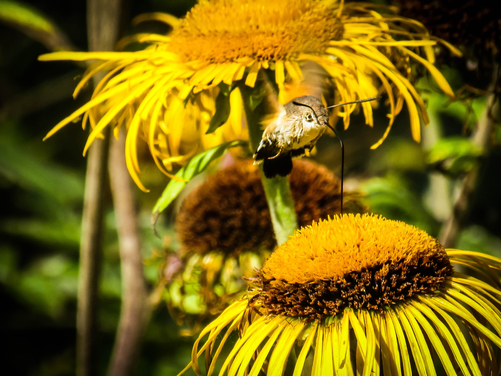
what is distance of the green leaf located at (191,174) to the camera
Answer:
Roughly 0.224 m
